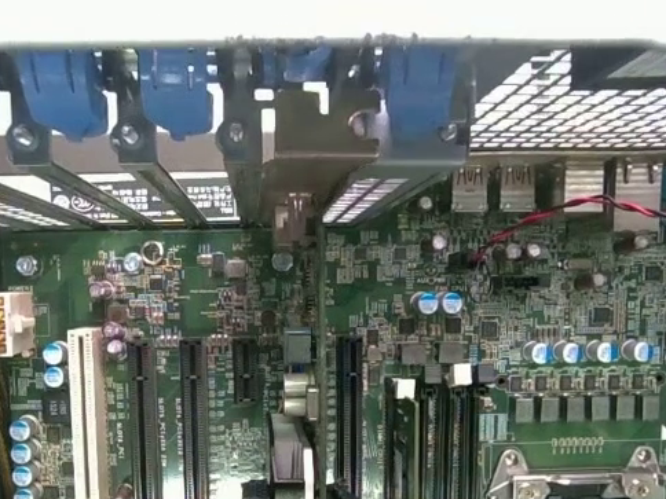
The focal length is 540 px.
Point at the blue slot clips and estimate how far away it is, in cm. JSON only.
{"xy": [168, 92], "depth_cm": 9.1}
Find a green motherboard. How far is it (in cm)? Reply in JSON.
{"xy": [231, 312], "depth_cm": 21.6}
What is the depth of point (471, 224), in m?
0.211
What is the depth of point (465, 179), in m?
0.196
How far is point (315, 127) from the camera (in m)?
0.105
